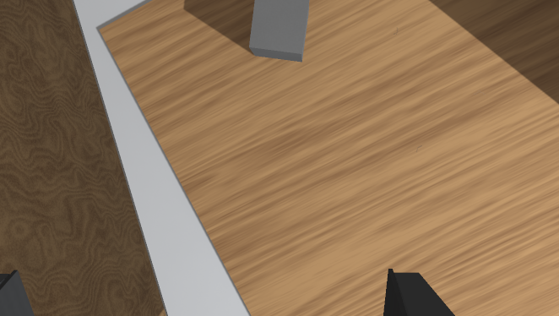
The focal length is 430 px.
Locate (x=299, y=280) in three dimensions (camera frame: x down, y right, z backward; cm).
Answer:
(7.3, 1.2, -25.4)

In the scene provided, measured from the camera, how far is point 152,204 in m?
0.258

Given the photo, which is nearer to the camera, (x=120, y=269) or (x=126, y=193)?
(x=120, y=269)

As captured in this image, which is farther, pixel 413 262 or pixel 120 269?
pixel 120 269

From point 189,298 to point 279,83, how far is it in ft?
0.461

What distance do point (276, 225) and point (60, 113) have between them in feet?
1.841

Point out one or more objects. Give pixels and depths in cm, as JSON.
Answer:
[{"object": "cube", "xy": [279, 27], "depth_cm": 21.7}]

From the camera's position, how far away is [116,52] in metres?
0.250

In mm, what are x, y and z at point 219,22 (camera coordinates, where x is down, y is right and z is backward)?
(-77, -34, -246)

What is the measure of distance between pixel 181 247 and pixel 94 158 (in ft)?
1.842

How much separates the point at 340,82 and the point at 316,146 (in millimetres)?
39

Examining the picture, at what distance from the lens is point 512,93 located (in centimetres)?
24.0

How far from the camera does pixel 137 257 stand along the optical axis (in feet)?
2.651

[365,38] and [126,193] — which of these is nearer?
[365,38]

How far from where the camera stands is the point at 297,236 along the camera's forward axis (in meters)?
0.252

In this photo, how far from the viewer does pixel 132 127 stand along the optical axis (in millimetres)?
255

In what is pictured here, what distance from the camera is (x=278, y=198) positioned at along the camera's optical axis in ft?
0.825

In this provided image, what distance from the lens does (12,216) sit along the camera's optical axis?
518mm
